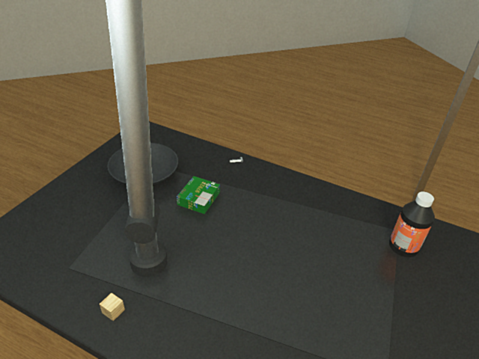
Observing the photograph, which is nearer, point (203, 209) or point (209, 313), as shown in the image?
point (209, 313)

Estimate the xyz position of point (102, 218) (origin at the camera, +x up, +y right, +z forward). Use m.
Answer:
(-0.086, -0.305, 0.918)

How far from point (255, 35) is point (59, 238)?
10.990ft

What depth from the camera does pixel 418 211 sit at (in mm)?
803

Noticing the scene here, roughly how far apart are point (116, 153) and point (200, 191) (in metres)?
0.26

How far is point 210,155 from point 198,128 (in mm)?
1810

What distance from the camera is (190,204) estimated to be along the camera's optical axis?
0.94 meters

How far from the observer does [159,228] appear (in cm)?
89.9

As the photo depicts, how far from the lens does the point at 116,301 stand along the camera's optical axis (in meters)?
0.72

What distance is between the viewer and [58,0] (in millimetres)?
3090

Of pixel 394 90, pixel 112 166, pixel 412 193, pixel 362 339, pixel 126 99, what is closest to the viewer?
pixel 126 99

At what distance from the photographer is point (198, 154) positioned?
1117 millimetres

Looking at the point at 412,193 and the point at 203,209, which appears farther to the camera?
the point at 412,193

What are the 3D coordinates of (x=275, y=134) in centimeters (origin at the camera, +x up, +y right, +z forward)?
(31.6, 24.8, 287.2)

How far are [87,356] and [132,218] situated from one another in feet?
3.78

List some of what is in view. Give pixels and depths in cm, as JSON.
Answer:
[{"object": "box", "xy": [198, 194], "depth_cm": 94.8}]

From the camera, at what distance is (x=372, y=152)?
2.76m

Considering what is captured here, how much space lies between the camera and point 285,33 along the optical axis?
12.885ft
